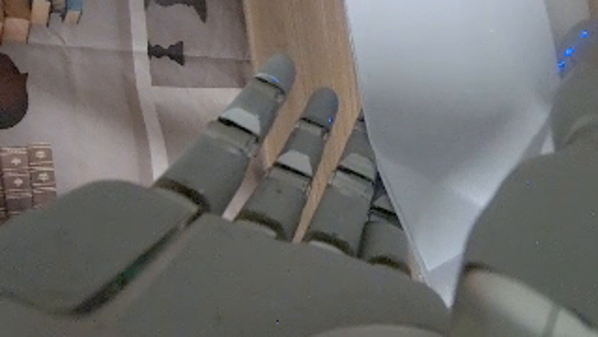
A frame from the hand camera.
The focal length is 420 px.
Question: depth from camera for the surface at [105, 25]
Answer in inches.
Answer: 20.9 in

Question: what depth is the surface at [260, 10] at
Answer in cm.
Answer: 56.6 cm

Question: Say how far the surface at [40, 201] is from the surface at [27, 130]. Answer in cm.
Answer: 6.9 cm

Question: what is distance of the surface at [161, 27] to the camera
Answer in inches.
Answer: 22.1 in

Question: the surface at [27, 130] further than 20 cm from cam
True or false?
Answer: True

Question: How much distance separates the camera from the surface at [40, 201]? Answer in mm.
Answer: 475 mm

